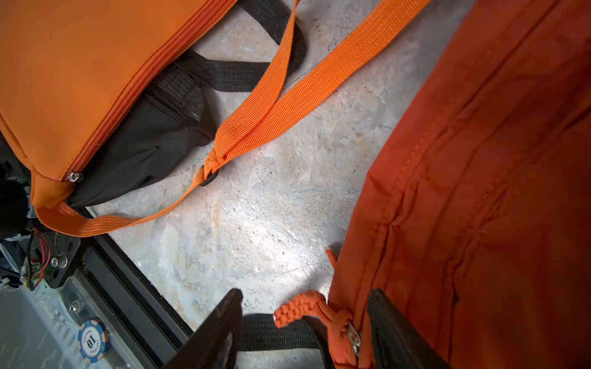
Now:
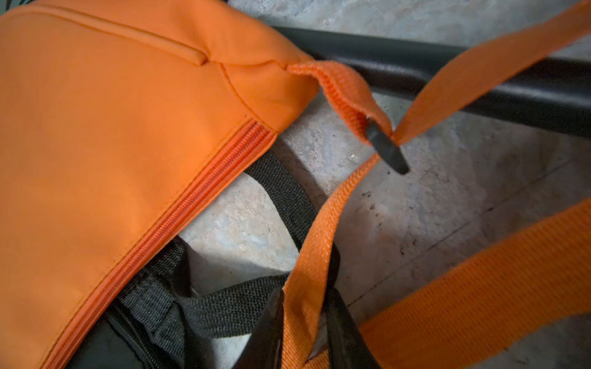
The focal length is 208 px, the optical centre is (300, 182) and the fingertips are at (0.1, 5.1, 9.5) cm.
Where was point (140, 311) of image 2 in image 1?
[171, 89]
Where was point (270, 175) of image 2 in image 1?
[259, 7]
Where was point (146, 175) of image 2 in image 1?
out of view
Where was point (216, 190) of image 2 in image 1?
[222, 12]
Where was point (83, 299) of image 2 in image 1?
[138, 67]
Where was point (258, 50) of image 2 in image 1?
out of view
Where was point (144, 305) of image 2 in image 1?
[174, 86]
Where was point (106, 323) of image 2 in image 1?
[146, 101]
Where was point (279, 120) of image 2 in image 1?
out of view
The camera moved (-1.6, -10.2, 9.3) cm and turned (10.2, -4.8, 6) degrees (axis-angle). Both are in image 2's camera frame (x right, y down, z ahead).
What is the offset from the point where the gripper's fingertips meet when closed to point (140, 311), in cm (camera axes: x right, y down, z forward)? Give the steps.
Same point in image 1: (171, 89)
Lens distortion: small, but non-square pixels can throw off triangulation
Depth ≈ 12.0 cm
Right of the camera ≈ -9.3 cm
Down from the camera ≈ 7.0 cm
Offset = (right, down, depth) − fingertips = (-9.3, 7.0, 12.0) − (0.1, 5.1, 9.5) = (-9.4, 1.9, 2.5) cm
Is that point where the fingertips would close? no
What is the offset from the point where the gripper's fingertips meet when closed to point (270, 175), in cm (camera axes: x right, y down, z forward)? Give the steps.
Same point in image 1: (259, 7)
Lens distortion: small, but non-square pixels can throw off triangulation
Depth ≈ 10.7 cm
Right of the camera = (x − centre x) × depth ÷ focal length = (270 − 300) × 10.7 ÷ 208 = -1.5 cm
Down from the camera = (y − centre y) × depth ÷ focal length = (175 − 182) × 10.7 ÷ 208 = -0.4 cm
Offset = (right, down, depth) − fingertips = (-1.5, -0.4, 10.7) − (0.1, 5.1, 9.5) = (-1.6, -5.5, 1.2) cm
Is that point where the fingertips would close? no
